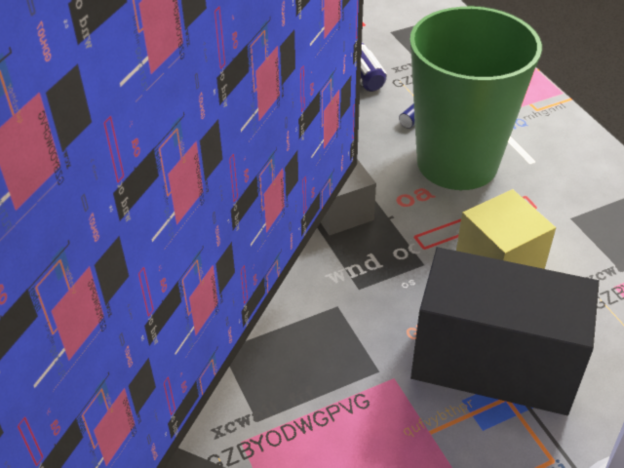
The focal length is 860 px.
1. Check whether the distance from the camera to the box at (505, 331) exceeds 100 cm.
No.
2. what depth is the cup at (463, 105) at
About 59.3 cm from the camera.
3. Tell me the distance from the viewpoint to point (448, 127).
Depth: 61.4 cm.
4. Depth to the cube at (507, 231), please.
The cube at (507, 231) sits about 57.0 cm away.
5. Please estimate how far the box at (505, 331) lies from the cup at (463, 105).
About 18.0 cm.
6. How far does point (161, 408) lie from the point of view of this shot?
Roughly 38.5 cm.
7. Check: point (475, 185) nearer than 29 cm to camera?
No.
